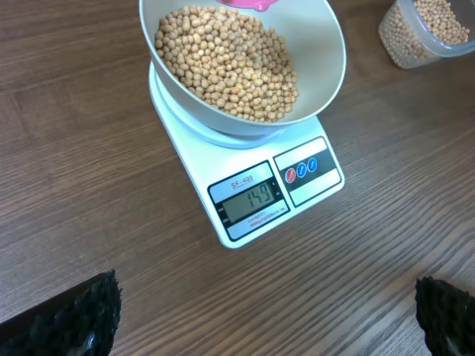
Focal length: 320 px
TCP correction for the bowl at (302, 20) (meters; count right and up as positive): [0.025, 0.074]
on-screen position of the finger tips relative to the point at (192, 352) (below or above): above
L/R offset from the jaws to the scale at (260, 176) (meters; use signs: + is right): -0.014
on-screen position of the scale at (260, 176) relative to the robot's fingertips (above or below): above
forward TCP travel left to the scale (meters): 0.206
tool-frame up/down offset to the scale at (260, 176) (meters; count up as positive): -0.061
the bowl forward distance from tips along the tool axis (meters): 0.268
